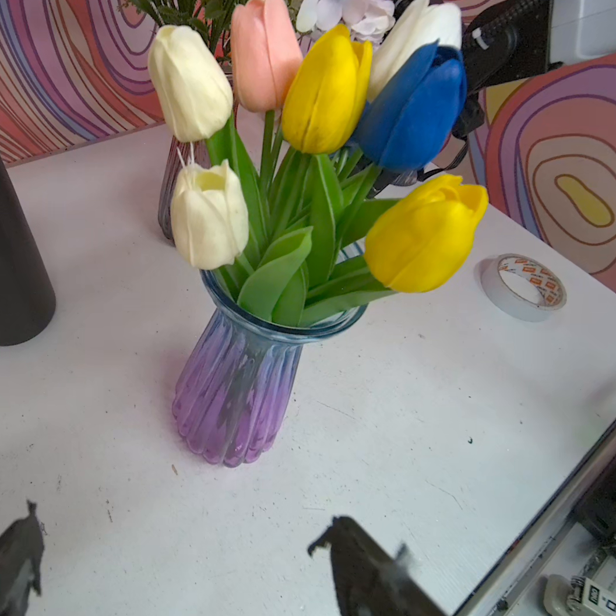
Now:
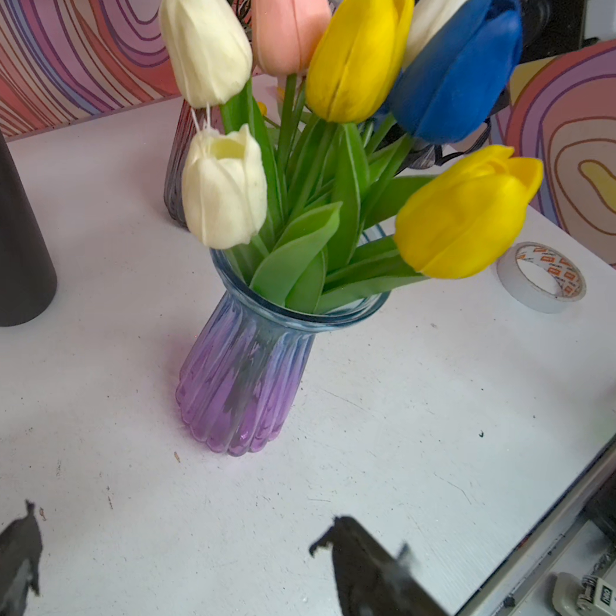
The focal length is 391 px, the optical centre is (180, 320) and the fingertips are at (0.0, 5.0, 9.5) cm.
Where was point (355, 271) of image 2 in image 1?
[333, 286]
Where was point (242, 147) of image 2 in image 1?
[223, 179]
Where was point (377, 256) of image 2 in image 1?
[352, 272]
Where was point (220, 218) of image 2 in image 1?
[205, 242]
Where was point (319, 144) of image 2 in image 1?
[297, 171]
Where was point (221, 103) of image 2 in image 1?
[205, 138]
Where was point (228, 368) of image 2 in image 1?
[221, 381]
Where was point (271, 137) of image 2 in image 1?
[254, 165]
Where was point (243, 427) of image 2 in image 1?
[238, 438]
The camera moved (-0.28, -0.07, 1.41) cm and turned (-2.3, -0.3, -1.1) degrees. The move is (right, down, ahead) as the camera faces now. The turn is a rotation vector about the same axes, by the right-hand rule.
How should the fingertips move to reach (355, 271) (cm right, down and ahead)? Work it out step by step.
In image 1: (333, 286)
Lens distortion: small
With the camera's turn undone = (333, 286) rotated by (2.3, 0.3, 1.1) degrees = (337, 273)
Disparity in x = 337 - 355 = -18 px
Pixels from centre = 337 - 180 = 157 px
Depth = (focal length * move right - pixels from centre * move ahead) / disparity = (391 * (-0.28) - 157 * 1.41) / (-18) = (-109.48 - 221.37) / (-18) = -330.85 / (-18) = 18.4 cm
Right of the camera = (x - centre x) * depth / focal length = (355 - 180) * 18.4 / 391 = 8.2 cm
Down from the camera = (y - centre y) * depth / focal length = (271 - 320) * 18.4 / 391 = -2.3 cm
From the fingertips = (right, down, depth) - fingertips = (8.2, -2.3, 18.4) - (0.0, 5.0, 9.5) = (8.2, -7.3, 8.9) cm
Between the fingers? no
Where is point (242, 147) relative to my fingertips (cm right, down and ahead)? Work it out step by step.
In image 1: (223, 179)
Lens distortion: small
With the camera's turn undone = (223, 179) rotated by (2.3, 0.3, 1.1) degrees = (229, 162)
Disparity in y = 162 - 147 = 15 px
Pixels from centre = 162 - 320 = -158 px
Depth = (focal length * move down - pixels from centre * move ahead) / disparity = (391 * (-0.07) - (-158) * 1.41) / 15 = (-27.37 - (-222.78)) / 15 = 195.41 / 15 = 13.0 cm
Right of the camera ~ 2.1 cm
Down from the camera ~ -5.4 cm
From the fingertips = (right, down, depth) - fingertips = (2.1, -5.4, 13.0) - (0.0, 5.0, 9.5) = (2.1, -10.4, 3.5) cm
Between the fingers? no
